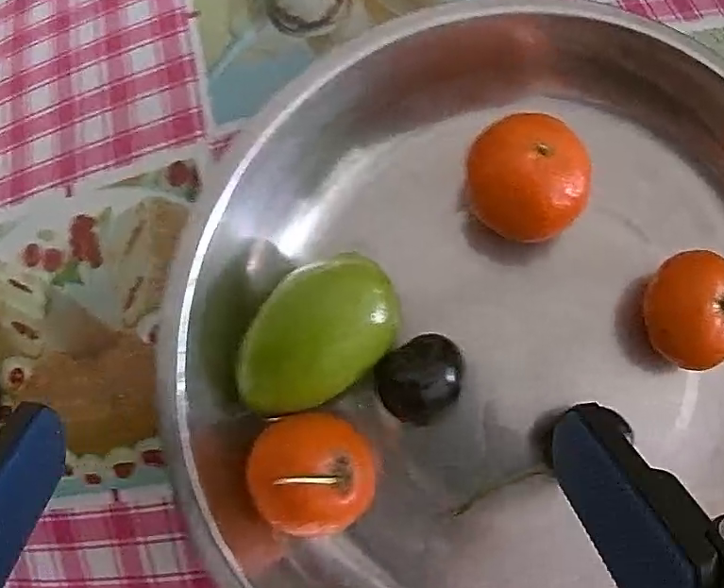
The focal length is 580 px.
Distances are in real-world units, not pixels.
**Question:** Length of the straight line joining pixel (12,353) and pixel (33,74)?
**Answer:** 5.0 inches

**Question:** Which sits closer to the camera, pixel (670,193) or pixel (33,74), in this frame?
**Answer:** Pixel (670,193)

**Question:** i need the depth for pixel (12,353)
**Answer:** 7.8 inches

